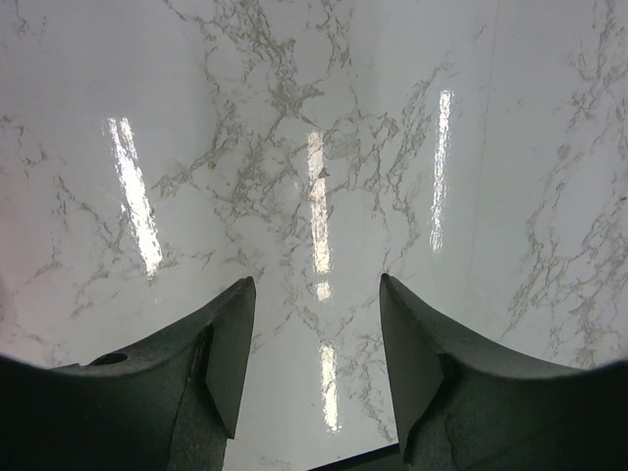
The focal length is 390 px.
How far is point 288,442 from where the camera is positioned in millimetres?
344

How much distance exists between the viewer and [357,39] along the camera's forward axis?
24.0 cm

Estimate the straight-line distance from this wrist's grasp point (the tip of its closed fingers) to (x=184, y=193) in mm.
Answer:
133

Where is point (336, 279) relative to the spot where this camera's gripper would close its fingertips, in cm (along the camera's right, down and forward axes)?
(1.4, 1.4, 14.8)

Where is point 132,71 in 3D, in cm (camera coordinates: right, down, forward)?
(-10.4, -9.2, 21.1)

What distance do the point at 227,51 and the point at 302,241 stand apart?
13.1 centimetres

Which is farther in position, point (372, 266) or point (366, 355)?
point (366, 355)

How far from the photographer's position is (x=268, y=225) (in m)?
0.266

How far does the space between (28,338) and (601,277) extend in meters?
0.496

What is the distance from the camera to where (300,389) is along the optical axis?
326 millimetres

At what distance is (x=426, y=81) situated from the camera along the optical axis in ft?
0.859

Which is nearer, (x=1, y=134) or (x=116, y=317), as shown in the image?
(x=1, y=134)

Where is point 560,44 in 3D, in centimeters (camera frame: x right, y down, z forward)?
(17.8, -14.2, 28.2)

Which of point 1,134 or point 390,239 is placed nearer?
point 1,134

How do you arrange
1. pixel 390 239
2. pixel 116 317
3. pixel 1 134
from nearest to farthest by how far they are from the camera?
pixel 1 134 < pixel 116 317 < pixel 390 239

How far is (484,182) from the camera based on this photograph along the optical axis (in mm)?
305

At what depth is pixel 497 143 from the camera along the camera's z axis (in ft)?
0.969

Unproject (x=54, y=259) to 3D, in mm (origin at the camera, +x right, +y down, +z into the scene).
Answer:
(-163, 14, 234)

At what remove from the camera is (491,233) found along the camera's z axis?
0.325 m

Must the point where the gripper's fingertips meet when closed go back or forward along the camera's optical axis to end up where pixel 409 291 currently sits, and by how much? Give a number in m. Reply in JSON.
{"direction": "back", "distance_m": 0.025}

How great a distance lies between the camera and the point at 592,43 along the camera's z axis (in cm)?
28.9

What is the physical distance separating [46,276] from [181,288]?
8.0 cm

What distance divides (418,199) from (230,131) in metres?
0.146

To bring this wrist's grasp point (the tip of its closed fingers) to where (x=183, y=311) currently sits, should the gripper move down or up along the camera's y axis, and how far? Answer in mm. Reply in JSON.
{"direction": "down", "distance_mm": 34}

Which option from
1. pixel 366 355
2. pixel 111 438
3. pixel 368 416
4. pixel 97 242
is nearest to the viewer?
pixel 111 438

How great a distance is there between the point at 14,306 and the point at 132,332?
0.071 m

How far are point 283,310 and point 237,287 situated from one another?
0.167m
